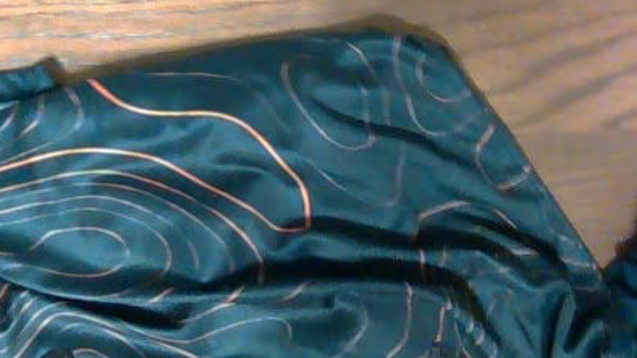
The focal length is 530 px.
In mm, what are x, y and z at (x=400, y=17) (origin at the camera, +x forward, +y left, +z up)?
(297, -43, 88)

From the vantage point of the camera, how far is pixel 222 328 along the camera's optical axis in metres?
0.293

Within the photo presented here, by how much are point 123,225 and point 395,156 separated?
0.156 m

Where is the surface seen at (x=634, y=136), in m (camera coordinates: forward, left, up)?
(0.324, -0.177, 0.023)

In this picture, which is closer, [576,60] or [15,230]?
[15,230]

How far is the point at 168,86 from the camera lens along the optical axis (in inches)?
10.65

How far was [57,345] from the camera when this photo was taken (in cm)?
28.0

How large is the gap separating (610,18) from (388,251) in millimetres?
177

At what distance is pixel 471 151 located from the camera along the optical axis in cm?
30.7

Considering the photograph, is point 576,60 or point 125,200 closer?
point 125,200

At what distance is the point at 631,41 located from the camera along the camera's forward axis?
0.318 m

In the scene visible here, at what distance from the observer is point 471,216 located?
1.024ft

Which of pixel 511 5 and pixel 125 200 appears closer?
pixel 125 200

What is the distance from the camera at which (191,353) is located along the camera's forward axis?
0.955ft

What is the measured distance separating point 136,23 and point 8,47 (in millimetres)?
71

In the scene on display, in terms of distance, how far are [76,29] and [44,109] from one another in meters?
0.047

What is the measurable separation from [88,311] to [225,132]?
0.129m

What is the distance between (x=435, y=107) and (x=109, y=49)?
0.182 metres

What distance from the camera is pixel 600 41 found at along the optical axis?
316 millimetres

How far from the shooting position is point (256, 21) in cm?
28.6

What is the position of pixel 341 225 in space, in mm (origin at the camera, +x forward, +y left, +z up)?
(301, -12, -27)
